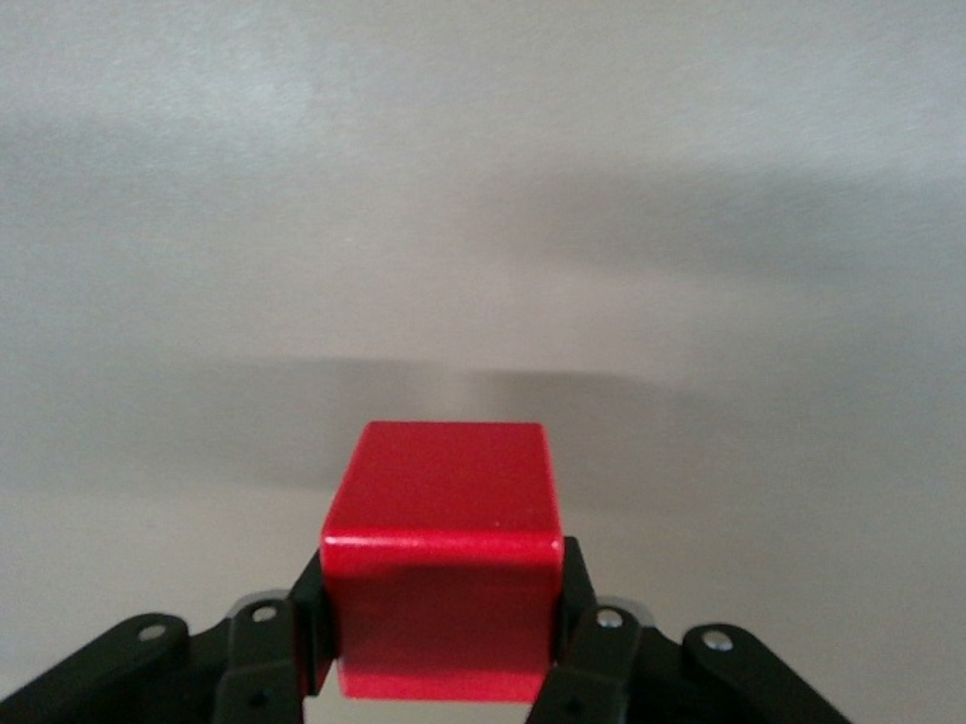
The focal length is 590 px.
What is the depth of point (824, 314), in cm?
21.1
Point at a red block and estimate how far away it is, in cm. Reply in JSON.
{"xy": [441, 549], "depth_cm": 11.8}
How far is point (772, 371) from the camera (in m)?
0.22
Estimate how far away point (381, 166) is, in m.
0.20
